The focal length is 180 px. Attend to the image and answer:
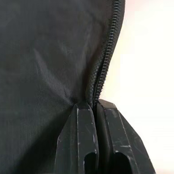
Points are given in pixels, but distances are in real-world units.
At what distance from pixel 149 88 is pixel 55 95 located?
5.9 cm

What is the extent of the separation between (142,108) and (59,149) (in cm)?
6.4

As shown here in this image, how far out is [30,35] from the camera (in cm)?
12.3

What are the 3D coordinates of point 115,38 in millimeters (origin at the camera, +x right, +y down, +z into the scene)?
(17, -28, 105)

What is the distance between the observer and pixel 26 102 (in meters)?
0.101

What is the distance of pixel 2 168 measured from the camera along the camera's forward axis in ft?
0.275

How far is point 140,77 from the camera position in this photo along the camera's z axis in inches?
4.54

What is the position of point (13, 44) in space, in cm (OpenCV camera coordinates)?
(-5.2, -3.0, 12.2)

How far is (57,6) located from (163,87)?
0.094 meters

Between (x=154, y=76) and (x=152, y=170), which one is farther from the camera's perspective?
(x=154, y=76)

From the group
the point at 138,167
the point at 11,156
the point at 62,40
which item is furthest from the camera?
the point at 62,40

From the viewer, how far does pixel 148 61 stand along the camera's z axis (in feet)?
0.397

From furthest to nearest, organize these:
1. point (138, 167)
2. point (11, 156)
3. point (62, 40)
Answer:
point (62, 40) > point (11, 156) > point (138, 167)

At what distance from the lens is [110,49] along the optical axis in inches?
3.97

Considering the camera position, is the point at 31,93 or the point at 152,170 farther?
the point at 31,93

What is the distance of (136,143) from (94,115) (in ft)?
0.080

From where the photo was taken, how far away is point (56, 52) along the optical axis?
11.4 cm

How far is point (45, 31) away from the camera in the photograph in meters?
0.122

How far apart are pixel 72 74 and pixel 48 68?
0.016 metres

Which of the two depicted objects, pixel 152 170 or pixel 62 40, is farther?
pixel 62 40

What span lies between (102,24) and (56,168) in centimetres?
9.5

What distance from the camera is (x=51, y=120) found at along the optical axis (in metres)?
0.095

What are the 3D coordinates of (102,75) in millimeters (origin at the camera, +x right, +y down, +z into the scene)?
(8, -6, 95)
